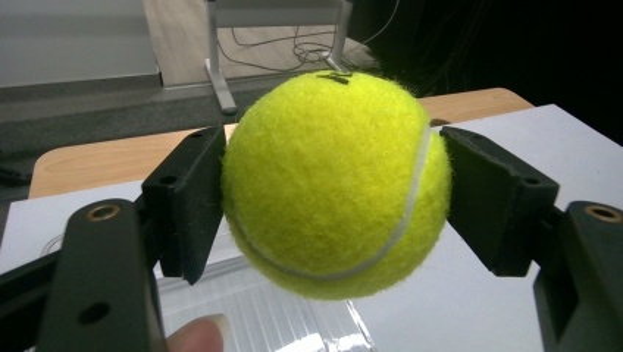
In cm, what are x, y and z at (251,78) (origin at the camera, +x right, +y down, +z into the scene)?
(-35.6, -58.6, 190.6)

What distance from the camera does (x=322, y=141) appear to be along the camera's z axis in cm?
6.1

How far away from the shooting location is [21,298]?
65mm

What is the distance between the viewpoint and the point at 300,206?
0.06 metres

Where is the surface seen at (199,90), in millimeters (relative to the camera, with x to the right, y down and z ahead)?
(-610, -468, 1726)

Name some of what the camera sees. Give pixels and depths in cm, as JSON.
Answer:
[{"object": "tennis ball", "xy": [334, 182], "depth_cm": 6.0}]

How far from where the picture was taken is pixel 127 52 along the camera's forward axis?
1.54m

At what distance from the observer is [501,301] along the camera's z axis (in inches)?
11.20

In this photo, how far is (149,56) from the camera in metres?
1.60

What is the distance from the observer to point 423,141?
0.07 m

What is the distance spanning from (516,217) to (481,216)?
0.01 meters

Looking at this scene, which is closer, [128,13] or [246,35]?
[128,13]

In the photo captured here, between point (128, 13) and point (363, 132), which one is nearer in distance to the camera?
point (363, 132)

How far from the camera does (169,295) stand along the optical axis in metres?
0.24

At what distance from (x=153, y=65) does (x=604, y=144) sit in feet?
5.86

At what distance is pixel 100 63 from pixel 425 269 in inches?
70.11

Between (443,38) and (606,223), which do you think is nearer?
(606,223)

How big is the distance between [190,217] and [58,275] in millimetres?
27
